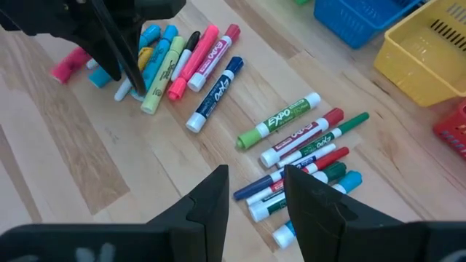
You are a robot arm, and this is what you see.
The horizontal offset in the image from the tool tip to the blue bin @ (357, 18) is 14.9 cm right.
Checking the blue marker @ (194, 124) against the yellow-capped marker @ (154, 94), the one nearer my gripper is the blue marker.
The camera sees the blue bin @ (357, 18) at a depth of 30.6 cm.
The TCP, moving up or down in the tool frame to center on the blue bin @ (357, 18), needs to go 8.6 cm up.
